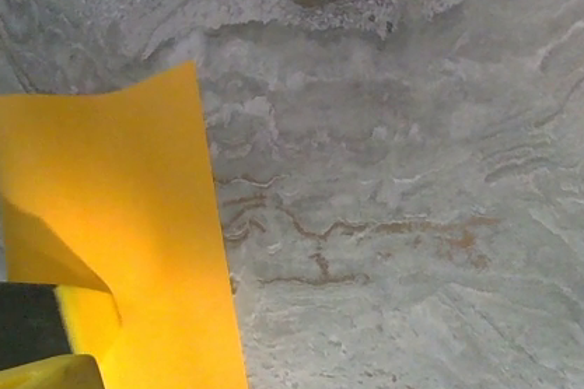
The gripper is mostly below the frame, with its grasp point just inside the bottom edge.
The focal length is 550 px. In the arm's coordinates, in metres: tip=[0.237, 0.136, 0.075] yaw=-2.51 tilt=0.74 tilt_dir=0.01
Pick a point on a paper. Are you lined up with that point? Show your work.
Paper: pixel (128, 300)
Spot straight below the gripper: (510, 298)
Gap right in the image ≈ -0.172 m
Gap up in the image ≈ -0.024 m
Image right, in the arm's axes = (cos(yaw), sin(yaw)) = (cos(-2.51), sin(-2.51)) = (-0.807, -0.590)
Image up, in the arm's axes = (-sin(yaw), cos(yaw)) = (0.590, -0.807)
Move = gap right × image right + gap up × image up = -0.172 × (-0.807, -0.590) + (-0.024) × (0.590, -0.807) = (0.125, 0.121) m
Goal = tip + move = (0.237, 0.136) + (0.125, 0.121) = (0.362, 0.257) m
Distance to move = √(0.125² + 0.121²) = 0.174 m
Lined up (within 0.02 m)? 0.174 ≥ 0.02, so no
